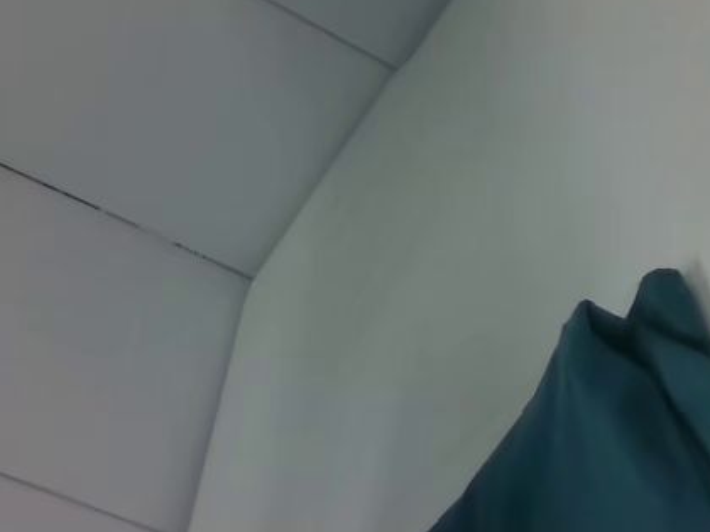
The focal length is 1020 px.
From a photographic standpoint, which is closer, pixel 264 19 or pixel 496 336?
pixel 496 336

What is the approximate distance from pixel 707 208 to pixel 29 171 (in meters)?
0.970

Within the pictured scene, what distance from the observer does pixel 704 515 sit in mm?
360

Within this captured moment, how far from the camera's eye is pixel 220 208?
127.9 cm

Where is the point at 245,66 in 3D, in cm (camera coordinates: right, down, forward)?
(-12.0, -21.9, 112.4)

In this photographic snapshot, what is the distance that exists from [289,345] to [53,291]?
0.340m

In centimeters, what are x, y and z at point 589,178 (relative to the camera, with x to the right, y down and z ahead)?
(13.0, -4.9, 57.3)

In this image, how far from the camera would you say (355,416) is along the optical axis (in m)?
0.761

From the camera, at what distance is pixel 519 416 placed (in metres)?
0.501

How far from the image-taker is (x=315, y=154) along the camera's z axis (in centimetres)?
120.5

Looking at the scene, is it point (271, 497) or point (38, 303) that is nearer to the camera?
point (271, 497)

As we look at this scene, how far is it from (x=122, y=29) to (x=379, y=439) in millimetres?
612

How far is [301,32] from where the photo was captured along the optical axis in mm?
1089

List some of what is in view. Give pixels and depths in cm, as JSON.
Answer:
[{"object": "pale wall", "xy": [2, 211], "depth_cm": 122.6}]

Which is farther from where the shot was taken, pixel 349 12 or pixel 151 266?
pixel 151 266

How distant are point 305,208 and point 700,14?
75.8 centimetres

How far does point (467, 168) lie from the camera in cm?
76.8

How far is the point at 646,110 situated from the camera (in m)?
0.544
